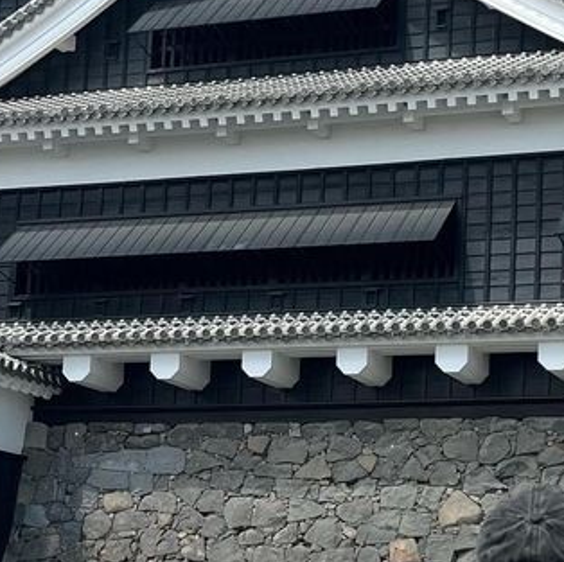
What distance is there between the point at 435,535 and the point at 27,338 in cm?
508

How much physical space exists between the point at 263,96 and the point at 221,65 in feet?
8.37

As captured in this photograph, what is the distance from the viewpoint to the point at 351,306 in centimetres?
1818

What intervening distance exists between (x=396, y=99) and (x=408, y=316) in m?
2.38

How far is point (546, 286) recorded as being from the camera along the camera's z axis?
17385 millimetres

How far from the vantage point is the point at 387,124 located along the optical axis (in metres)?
18.3

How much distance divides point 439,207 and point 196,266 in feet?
9.87

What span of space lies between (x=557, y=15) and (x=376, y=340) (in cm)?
415

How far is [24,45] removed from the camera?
20725 millimetres

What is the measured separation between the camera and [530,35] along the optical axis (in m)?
18.5

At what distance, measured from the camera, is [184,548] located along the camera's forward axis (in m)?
18.3

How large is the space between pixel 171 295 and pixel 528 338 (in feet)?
15.4

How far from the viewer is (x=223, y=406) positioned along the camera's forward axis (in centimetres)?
1857

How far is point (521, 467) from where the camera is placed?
17009 millimetres

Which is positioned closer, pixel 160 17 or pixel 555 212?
pixel 555 212

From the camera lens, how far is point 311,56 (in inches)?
791

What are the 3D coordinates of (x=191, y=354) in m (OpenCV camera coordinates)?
(-0.97, 0.79, 18.04)

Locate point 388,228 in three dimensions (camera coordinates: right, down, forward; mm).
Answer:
(1136, -554, 17833)

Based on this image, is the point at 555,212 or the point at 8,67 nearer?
the point at 555,212

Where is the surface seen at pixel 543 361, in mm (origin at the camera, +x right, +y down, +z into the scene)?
(2565, 793, 16445)
